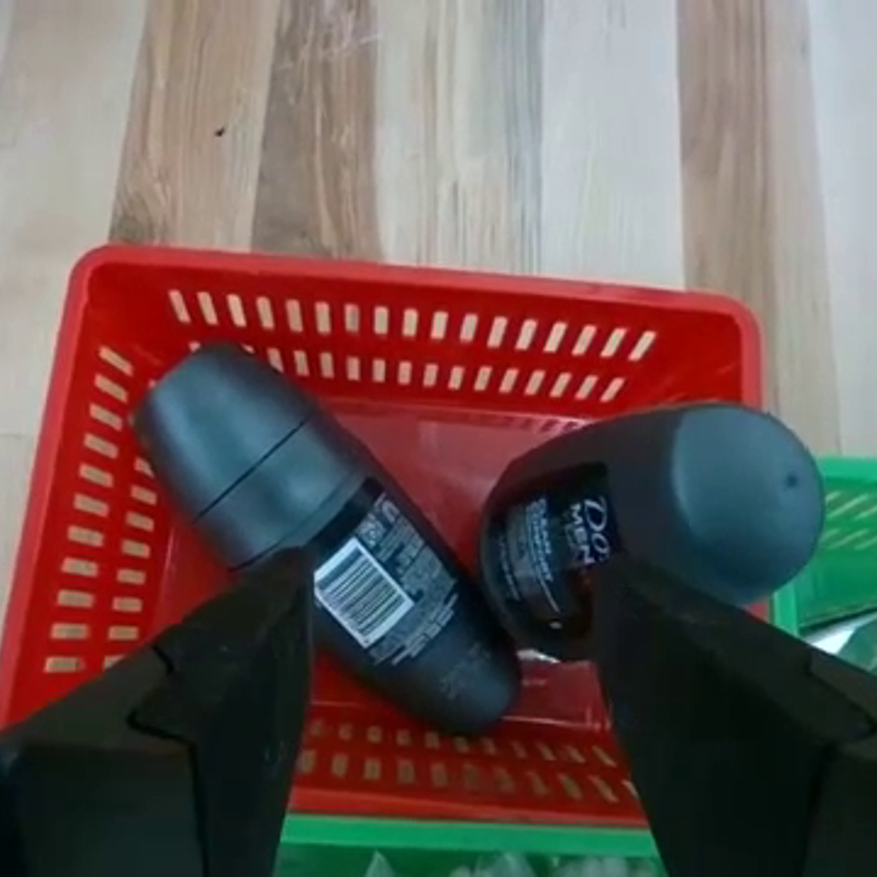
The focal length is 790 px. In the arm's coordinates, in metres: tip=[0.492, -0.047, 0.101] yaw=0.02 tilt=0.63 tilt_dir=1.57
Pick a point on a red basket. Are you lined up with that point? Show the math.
Red basket: at (461, 364)
Going straight down, the gripper lands at: (419, 610)
Offset right in the picture: about 0.012 m
Offset up in the picture: about 0.063 m
Picture right, in the arm's axes = (cos(yaw), sin(yaw)) = (cos(0.02), sin(0.02)) = (1.000, 0.020)
Picture up, in the arm's axes = (-sin(yaw), cos(yaw)) = (-0.020, 1.000)
Move = offset right * picture right + offset up * picture up = 0.012 * (1.000, 0.020) + 0.063 * (-0.020, 1.000) = (0.011, 0.063) m
Goal = tip + move = (0.492, -0.047) + (0.011, 0.063) = (0.503, 0.016) m
Distance to move = sqrt(0.011^2 + 0.063^2) = 0.064 m
Lined up (within 0.02 m)? 0.064 >= 0.02, so no
